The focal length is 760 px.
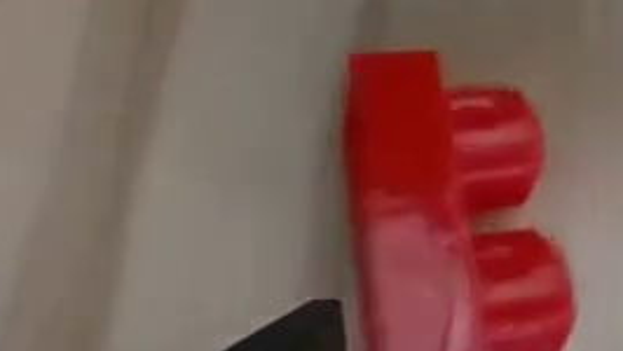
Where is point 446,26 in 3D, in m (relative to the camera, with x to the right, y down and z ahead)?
(0.033, -0.036, 0.182)

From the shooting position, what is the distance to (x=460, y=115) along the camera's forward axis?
0.470 feet

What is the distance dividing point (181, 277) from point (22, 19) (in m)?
0.075

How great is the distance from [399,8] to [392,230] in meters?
0.072

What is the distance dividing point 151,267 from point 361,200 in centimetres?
5.6

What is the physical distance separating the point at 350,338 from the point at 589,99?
0.257 ft

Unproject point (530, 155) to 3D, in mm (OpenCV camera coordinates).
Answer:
(44, -4, 146)

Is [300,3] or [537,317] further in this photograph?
[300,3]

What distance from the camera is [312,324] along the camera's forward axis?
0.096m

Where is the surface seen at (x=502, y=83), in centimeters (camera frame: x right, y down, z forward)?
(4.5, -2.2, 17.5)

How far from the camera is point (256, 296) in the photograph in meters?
0.166

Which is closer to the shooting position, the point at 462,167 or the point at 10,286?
the point at 462,167

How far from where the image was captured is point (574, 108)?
170 millimetres

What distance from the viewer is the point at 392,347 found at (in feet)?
0.419

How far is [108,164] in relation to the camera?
18.1cm

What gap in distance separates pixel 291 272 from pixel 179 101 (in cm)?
4.9

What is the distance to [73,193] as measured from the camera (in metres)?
0.180

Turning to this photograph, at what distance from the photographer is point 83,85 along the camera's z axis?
189 mm

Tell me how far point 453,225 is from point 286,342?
5.3 cm

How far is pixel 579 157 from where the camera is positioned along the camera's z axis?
166mm
